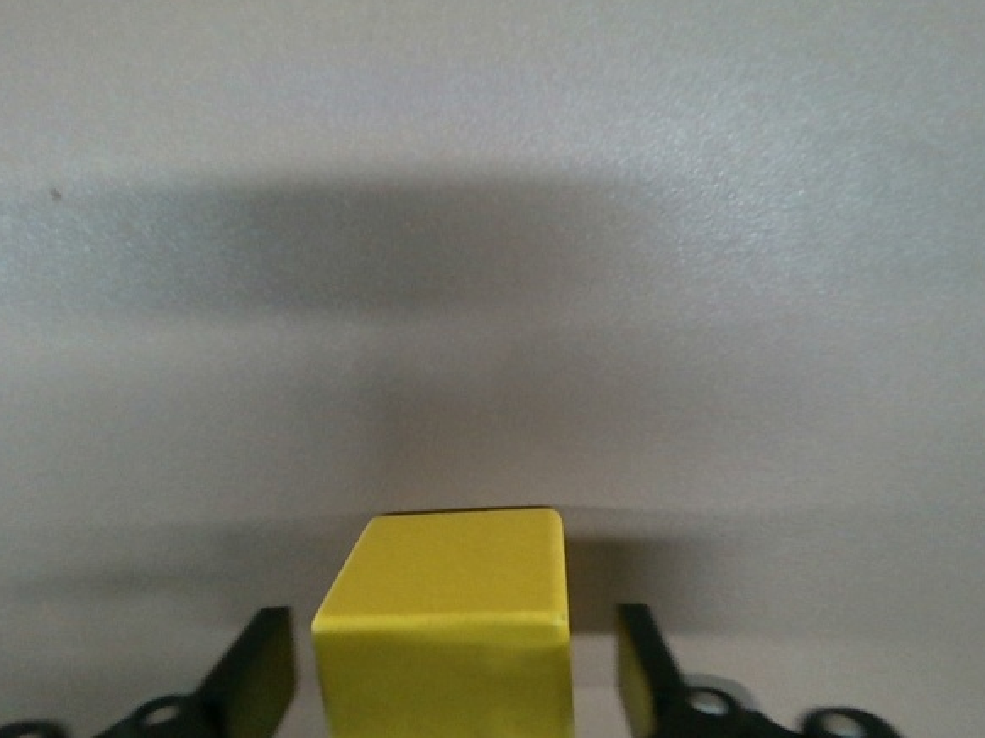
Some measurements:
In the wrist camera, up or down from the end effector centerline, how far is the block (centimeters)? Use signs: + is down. -2.2
